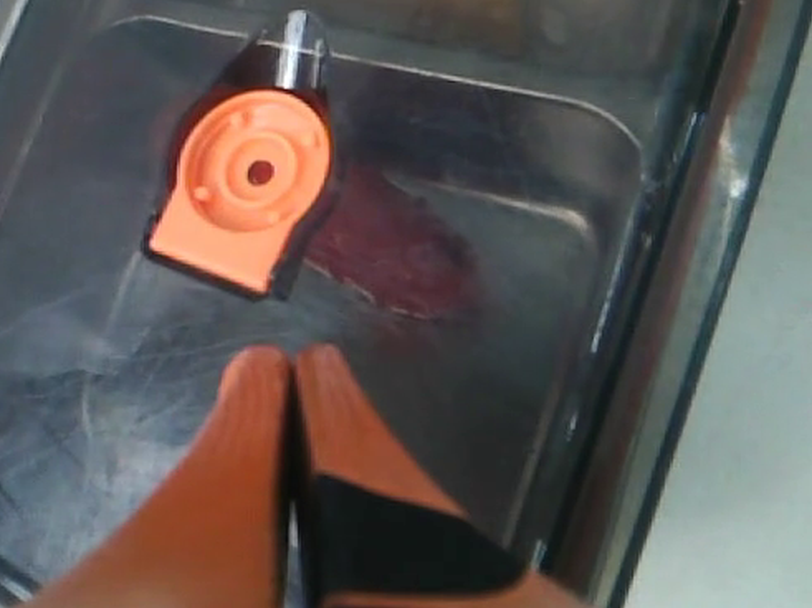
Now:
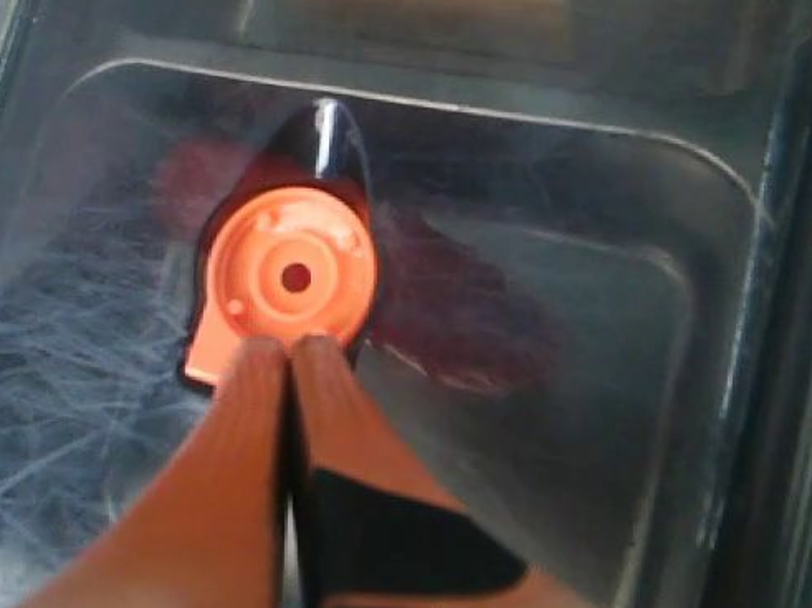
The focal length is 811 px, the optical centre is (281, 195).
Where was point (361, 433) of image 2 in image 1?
on the gripper
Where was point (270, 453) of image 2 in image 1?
on the gripper
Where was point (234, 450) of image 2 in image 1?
on the gripper
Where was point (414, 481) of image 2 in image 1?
on the gripper
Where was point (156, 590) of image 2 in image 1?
on the gripper
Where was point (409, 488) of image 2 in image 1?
on the gripper
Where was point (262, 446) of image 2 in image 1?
on the gripper
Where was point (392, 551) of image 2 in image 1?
on the gripper
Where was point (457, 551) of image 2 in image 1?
on the gripper
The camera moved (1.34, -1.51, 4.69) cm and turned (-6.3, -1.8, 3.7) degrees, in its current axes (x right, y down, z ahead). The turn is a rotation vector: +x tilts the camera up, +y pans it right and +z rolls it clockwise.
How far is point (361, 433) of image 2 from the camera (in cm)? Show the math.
Same point in image 1: it moves with the camera, so can't triangulate
Estimated depth ≈ 9.0 cm
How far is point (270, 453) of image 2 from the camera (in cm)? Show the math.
Same point in image 1: it moves with the camera, so can't triangulate
Estimated depth ≈ 8.7 cm
